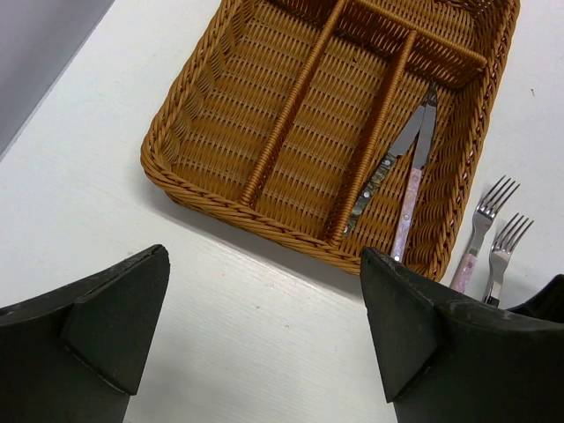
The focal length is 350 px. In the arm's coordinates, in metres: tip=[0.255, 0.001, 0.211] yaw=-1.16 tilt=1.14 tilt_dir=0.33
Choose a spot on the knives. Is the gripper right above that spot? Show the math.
Knives: pixel (424, 137)
Where the gripper would land: (235, 280)
Gap right in the image ≈ 0.209 m
Gap up in the image ≈ 0.163 m
Image right, in the arm's axes = (cos(yaw), sin(yaw)) = (cos(-1.16), sin(-1.16)) = (0.399, -0.917)
Image up, in the arm's axes = (-sin(yaw), cos(yaw)) = (0.917, 0.399)
Move = gap right × image right + gap up × image up = 0.209 × (0.399, -0.917) + 0.163 × (0.917, 0.399) = (0.233, -0.127) m
Target = tip + move = (0.255, 0.001) + (0.233, -0.127) = (0.488, -0.126) m
Length of the move = √(0.233² + (-0.127)²) = 0.265 m
Lined up (within 0.02 m)? 0.265 ≥ 0.02, so no
